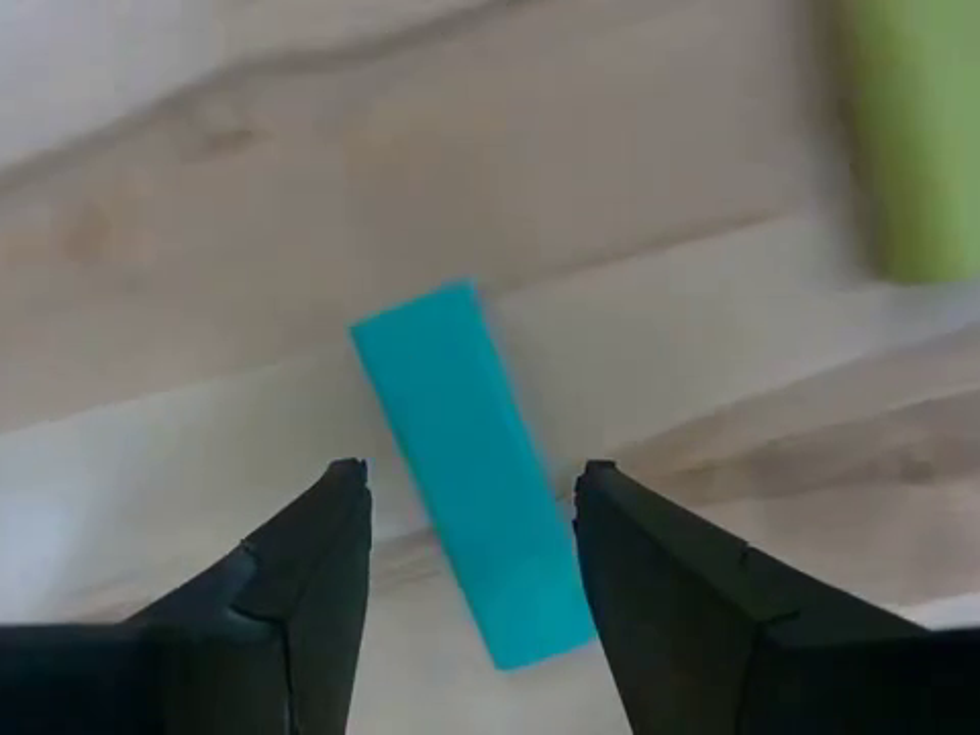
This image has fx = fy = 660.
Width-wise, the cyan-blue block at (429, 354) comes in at 2.4 centimeters.
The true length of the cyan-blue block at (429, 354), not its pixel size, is 7.6 centimeters.
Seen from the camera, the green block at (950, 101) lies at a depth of 11.3 centimeters.
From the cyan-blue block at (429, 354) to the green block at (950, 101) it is 10.1 centimeters.
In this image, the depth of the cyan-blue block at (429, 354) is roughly 12.6 centimeters.
